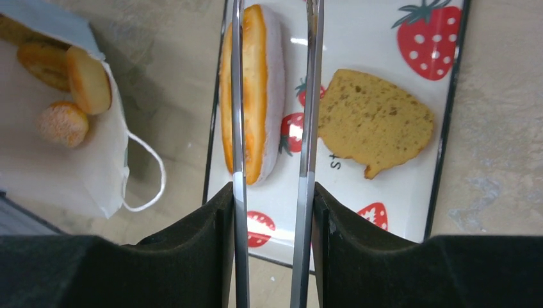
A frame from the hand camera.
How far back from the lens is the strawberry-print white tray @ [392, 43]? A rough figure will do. I'd say 29 centimeters.
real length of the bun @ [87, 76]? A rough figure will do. 8 centimeters, roughly.
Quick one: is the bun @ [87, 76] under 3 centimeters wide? no
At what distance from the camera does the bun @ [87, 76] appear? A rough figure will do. Close to 33 centimeters.
